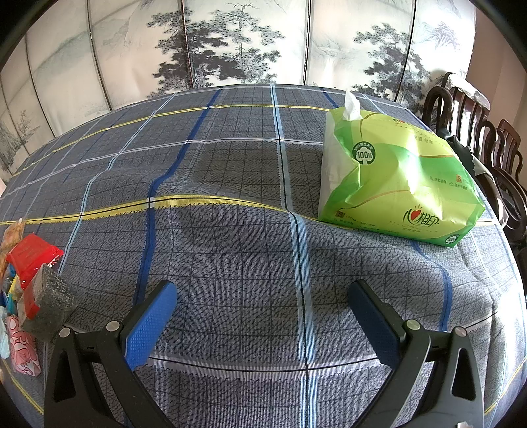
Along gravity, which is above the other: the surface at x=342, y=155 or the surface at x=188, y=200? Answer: surface at x=342, y=155
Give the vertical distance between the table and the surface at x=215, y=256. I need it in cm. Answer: 0.0
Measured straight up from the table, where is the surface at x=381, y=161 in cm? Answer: 5.3
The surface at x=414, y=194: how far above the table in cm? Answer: 4.6
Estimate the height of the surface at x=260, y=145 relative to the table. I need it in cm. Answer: 0.0
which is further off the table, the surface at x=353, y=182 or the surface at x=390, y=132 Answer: surface at x=390, y=132
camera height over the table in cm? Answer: 11.5
